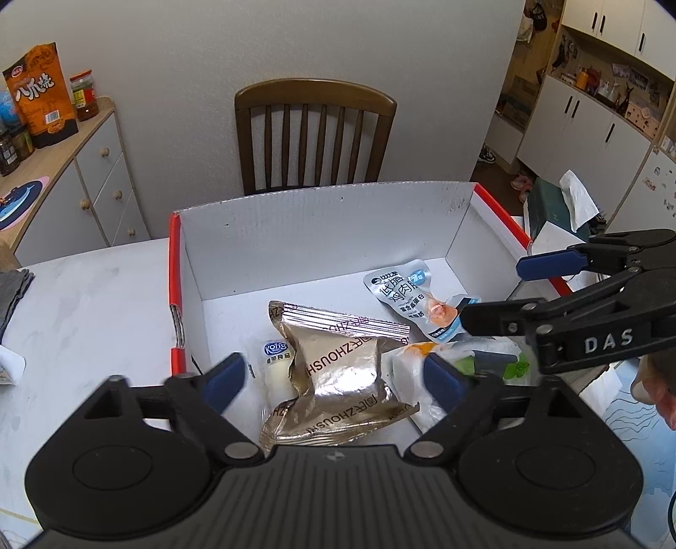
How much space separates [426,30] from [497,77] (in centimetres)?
35.3

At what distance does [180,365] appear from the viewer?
0.456ft

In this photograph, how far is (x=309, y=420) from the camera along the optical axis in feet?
0.56

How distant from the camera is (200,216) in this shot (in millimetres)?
218

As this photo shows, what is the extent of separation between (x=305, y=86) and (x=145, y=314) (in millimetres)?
766

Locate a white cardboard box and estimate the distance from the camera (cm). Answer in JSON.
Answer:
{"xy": [321, 237], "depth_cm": 27.7}

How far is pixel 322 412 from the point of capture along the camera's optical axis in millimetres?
172

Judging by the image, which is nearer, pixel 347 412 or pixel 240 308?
pixel 347 412

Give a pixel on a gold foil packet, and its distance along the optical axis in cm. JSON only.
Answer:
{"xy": [338, 372], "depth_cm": 17.7}

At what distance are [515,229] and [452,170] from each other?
3.475 ft

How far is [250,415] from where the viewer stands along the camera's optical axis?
0.22 m

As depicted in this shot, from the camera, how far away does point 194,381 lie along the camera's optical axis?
0.317 ft

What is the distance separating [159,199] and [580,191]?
111.7cm

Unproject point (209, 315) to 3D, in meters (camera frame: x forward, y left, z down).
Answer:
(0.278, 0.116, 0.031)

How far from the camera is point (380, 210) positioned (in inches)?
10.83

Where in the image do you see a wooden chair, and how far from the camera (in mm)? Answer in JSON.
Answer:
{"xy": [314, 93], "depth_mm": 781}

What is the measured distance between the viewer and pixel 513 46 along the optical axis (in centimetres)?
75.6

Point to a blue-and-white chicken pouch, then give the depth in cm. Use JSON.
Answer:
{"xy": [406, 296], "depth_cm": 30.1}

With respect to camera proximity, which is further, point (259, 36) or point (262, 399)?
point (259, 36)

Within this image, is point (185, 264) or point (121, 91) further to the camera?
point (121, 91)

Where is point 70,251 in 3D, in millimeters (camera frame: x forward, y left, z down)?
(446, 503, -58)
